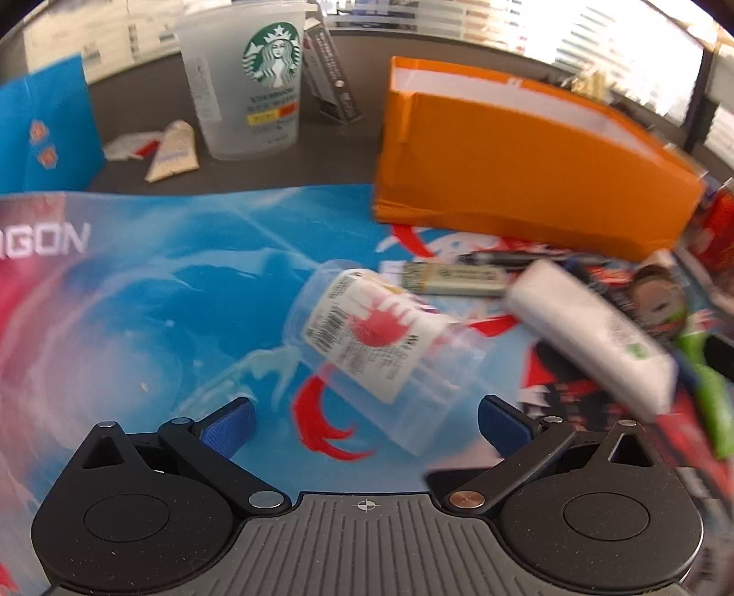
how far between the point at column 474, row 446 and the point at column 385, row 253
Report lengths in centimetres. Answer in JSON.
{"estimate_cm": 14.0}
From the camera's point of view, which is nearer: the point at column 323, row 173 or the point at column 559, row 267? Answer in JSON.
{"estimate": "point at column 559, row 267"}
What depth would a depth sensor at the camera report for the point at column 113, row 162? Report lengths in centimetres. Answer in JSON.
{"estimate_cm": 36.0}
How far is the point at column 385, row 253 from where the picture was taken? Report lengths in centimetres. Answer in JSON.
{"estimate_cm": 23.3}
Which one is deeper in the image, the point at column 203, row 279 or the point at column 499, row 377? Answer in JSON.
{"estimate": "point at column 203, row 279"}
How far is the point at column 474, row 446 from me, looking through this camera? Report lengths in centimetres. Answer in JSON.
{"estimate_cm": 15.0}
